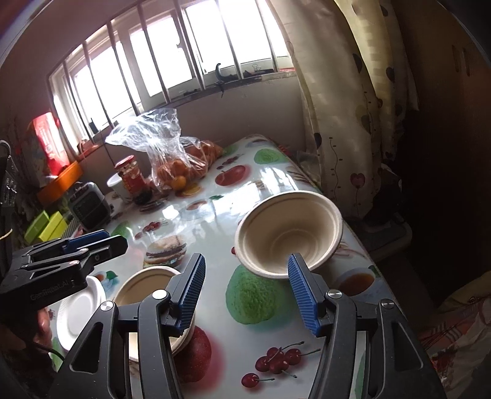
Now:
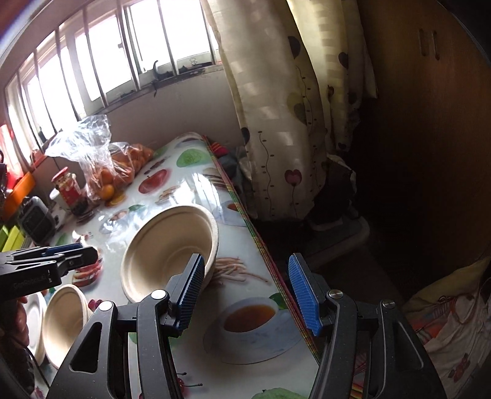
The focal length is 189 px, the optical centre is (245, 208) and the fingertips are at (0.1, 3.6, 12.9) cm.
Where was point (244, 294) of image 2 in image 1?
[350, 265]
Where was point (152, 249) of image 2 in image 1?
[261, 232]
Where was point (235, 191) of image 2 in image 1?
[318, 188]
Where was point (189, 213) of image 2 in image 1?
[303, 199]
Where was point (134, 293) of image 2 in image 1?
[258, 269]
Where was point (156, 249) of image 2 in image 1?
[265, 232]
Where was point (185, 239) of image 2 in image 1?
[291, 224]
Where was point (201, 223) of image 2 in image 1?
[317, 209]
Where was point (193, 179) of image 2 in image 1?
[278, 175]
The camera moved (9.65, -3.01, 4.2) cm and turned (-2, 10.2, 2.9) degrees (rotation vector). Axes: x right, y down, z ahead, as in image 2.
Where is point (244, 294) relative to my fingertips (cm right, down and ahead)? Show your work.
Match in image 1: (350, 265)
Lens distortion: too large to triangulate
Depth by eye ~ 18.0 cm
Right of the camera ~ -0.1 cm
Down from the camera ~ 8.8 cm
From the fingertips = (right, down, depth) - fingertips = (-0.1, 8.8, 18.0) - (0.1, 3.6, 12.9) = (-0.2, 5.2, 5.1) cm
Between the fingers? no
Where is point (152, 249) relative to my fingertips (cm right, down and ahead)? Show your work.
Match in image 1: (261, 232)
Lens distortion: too large to triangulate
Depth by eye ~ 21.8 cm
Right of the camera ~ -12.0 cm
Down from the camera ~ 5.2 cm
From the fingertips = (right, down, depth) - fingertips = (-12.0, 5.2, 21.8) - (0.1, 3.6, 12.9) = (-12.1, 1.6, 8.9) cm
Between the fingers? no
